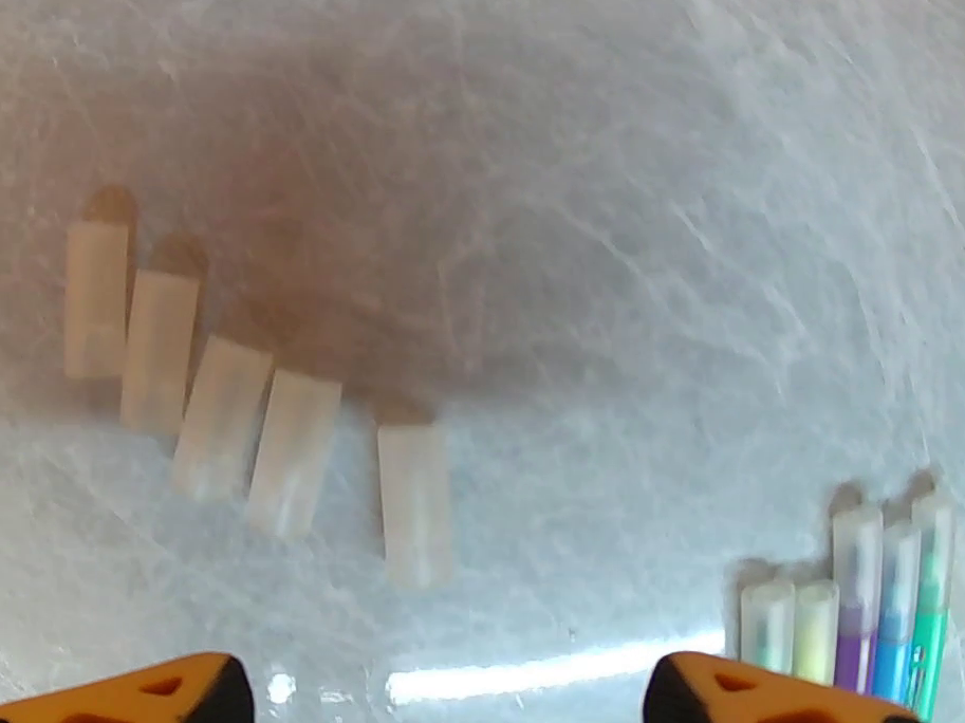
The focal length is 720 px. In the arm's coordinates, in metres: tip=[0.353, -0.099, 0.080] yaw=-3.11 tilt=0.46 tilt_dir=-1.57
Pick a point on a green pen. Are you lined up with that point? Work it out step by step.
Green pen: pixel (935, 512)
Going straight down, the gripper lands at: (389, 518)
Error right in the image ≈ 0.163 m
Error up in the image ≈ -0.010 m
Image right, in the arm's axes = (cos(yaw), sin(yaw)) = (cos(-3.11), sin(-3.11)) = (-1.000, -0.032)
Image up, in the arm's axes = (-sin(yaw), cos(yaw)) = (0.032, -1.000)
Move = error right × image right + error up × image up = 0.163 × (-1.000, -0.032) + (-0.010) × (0.032, -1.000) = (-0.163, 0.005) m
New position = tip + move = (0.353, -0.099) + (-0.163, 0.005) = (0.190, -0.094) m
Length of the move = √((-0.163)² + 0.005²) = 0.163 m
Lined up (within 0.02 m)? 0.163 ≥ 0.02, so no
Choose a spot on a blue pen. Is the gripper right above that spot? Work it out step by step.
Blue pen: pixel (893, 666)
Going straight down, the gripper lands at: (389, 518)
Error right in the image ≈ 0.148 m
Error up in the image ≈ -0.057 m
Image right, in the arm's axes = (cos(yaw), sin(yaw)) = (cos(-3.11), sin(-3.11)) = (-1.000, -0.032)
Image up, in the arm's axes = (-sin(yaw), cos(yaw)) = (0.032, -1.000)
Move = error right × image right + error up × image up = 0.148 × (-1.000, -0.032) + (-0.057) × (0.032, -1.000) = (-0.150, 0.052) m
New position = tip + move = (0.353, -0.099) + (-0.150, 0.052) = (0.203, -0.047) m
Length of the move = √((-0.150)² + 0.052²) = 0.159 m
Lined up (within 0.02 m)? 0.159 ≥ 0.02, so no
